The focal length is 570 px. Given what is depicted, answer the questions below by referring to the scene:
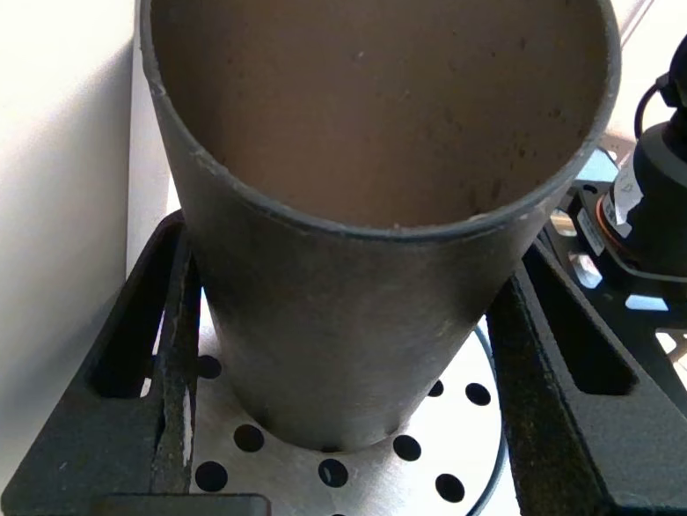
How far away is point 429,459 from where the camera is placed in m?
0.161

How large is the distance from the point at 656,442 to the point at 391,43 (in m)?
0.083

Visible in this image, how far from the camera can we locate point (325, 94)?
126 millimetres

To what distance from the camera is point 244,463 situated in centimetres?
14.4

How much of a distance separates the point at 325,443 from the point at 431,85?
0.088 metres

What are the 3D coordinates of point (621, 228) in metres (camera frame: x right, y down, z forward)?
(0.184, -0.020, 0.402)

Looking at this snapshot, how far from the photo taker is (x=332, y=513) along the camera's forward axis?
14.2cm

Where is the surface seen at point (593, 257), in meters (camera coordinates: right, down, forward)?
(0.170, -0.001, 0.413)

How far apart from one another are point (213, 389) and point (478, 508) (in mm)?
76

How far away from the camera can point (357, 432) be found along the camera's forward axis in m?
0.138

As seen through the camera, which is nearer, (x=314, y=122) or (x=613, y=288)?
(x=314, y=122)

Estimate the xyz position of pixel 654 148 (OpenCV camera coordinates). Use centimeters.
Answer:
(19.3, -6.9, 37.7)

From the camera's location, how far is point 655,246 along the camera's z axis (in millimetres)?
387

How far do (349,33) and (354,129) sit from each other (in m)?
0.023

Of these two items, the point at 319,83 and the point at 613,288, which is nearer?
the point at 319,83

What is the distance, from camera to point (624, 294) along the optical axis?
39.6 cm

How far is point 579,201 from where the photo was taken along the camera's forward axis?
0.443 metres

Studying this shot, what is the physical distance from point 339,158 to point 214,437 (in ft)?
0.255

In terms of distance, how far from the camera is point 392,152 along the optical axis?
13.5 cm

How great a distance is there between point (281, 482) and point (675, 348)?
32.2 cm
